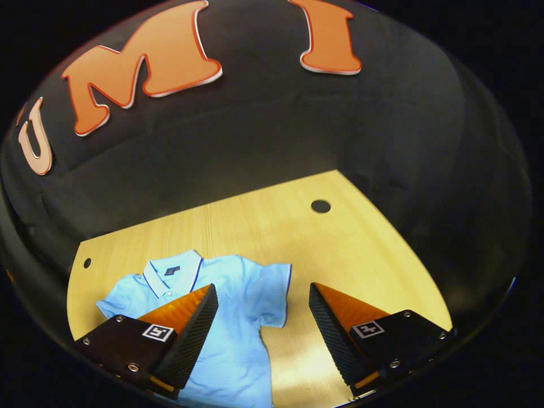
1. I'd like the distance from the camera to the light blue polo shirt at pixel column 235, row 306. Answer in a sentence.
Measured from the camera, the light blue polo shirt at pixel column 235, row 306 is 11.0 inches away.
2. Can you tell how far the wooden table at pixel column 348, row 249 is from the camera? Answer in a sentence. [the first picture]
The range from the camera to the wooden table at pixel column 348, row 249 is 13.5 inches.
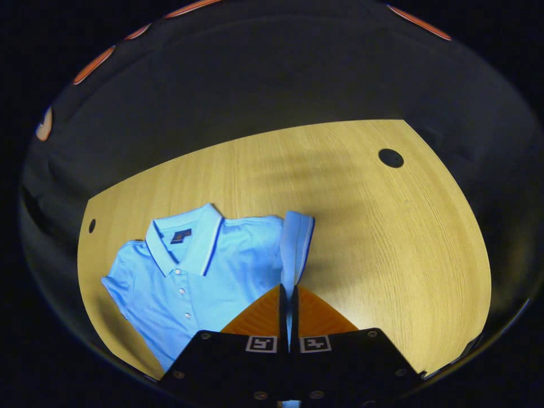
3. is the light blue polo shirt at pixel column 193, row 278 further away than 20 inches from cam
No
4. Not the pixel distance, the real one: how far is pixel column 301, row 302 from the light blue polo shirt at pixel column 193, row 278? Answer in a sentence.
The vector from pixel column 301, row 302 to the light blue polo shirt at pixel column 193, row 278 has a length of 7.4 inches.
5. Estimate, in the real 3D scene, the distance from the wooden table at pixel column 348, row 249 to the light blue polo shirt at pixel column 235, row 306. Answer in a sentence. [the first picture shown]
The distance from the wooden table at pixel column 348, row 249 to the light blue polo shirt at pixel column 235, row 306 is 10.2 inches.
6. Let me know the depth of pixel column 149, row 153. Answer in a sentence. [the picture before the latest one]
Looking through the camera, pixel column 149, row 153 is about 12.9 inches away.
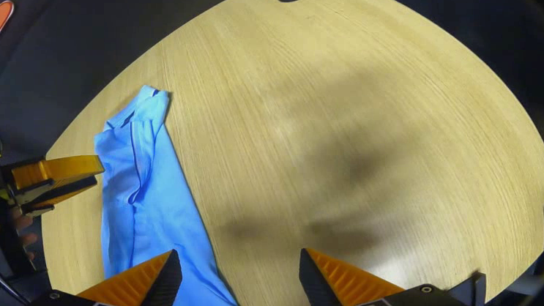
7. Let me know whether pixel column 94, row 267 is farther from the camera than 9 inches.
Yes
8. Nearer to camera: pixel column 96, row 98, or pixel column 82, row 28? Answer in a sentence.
Measured from the camera, the closer of pixel column 96, row 98 and pixel column 82, row 28 is pixel column 82, row 28.
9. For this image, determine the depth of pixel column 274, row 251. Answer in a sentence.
The camera sees pixel column 274, row 251 at a depth of 8.3 inches.
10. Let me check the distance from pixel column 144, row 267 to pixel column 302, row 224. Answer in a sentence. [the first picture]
A string stretched from pixel column 144, row 267 to pixel column 302, row 224 would measure 17.1 inches.
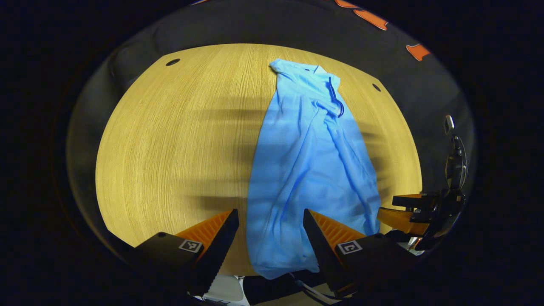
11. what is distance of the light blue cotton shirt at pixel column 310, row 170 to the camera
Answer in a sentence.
The camera is separated from the light blue cotton shirt at pixel column 310, row 170 by 8.7 inches.
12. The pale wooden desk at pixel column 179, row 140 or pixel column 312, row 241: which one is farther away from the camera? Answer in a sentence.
Of the pale wooden desk at pixel column 179, row 140 and pixel column 312, row 241, the one with the larger depth is the pale wooden desk at pixel column 179, row 140.
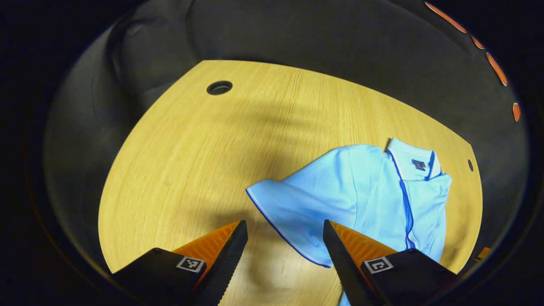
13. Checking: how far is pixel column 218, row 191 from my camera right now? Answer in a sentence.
Pixel column 218, row 191 has a depth from the camera of 8.2 inches.
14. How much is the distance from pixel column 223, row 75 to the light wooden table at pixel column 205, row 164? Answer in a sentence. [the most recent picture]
The actual distance between pixel column 223, row 75 and the light wooden table at pixel column 205, row 164 is close to 10.3 inches.
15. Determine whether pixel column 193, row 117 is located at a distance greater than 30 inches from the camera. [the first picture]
No
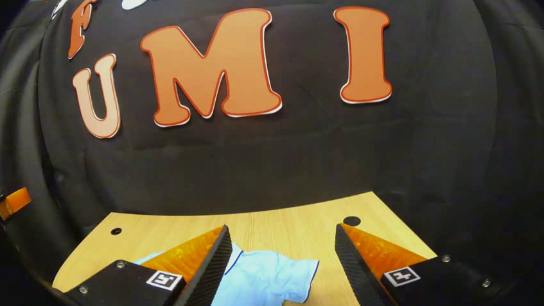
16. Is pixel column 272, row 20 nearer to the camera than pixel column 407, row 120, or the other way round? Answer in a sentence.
When pixel column 407, row 120 and pixel column 272, row 20 are compared by distance to the camera, the closer is pixel column 272, row 20.
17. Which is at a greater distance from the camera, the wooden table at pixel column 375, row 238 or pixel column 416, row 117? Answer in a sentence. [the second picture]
Ranking the wooden table at pixel column 375, row 238 and pixel column 416, row 117 by depth, the farther comes out as pixel column 416, row 117.
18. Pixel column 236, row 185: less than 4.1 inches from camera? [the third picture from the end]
No
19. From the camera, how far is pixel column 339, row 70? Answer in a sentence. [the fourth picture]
Looking through the camera, pixel column 339, row 70 is about 14.9 inches away.
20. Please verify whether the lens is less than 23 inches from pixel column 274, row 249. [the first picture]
Yes
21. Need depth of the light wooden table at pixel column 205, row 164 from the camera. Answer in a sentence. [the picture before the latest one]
The estimated depth of the light wooden table at pixel column 205, row 164 from the camera is 9.0 inches.
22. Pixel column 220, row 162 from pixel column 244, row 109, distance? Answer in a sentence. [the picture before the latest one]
In the real scene, pixel column 220, row 162 and pixel column 244, row 109 are separated by 5.0 inches, point to point.
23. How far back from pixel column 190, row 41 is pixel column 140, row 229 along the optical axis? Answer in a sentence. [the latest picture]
How much farther pixel column 140, row 229 is than pixel column 190, row 41 from the camera: 8.0 inches.
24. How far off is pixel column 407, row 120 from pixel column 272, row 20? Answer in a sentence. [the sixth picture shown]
The actual distance between pixel column 272, row 20 and pixel column 407, row 120 is close to 20.1 inches.
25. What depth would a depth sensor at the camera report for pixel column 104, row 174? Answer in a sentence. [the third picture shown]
The camera sees pixel column 104, row 174 at a depth of 13.5 inches.
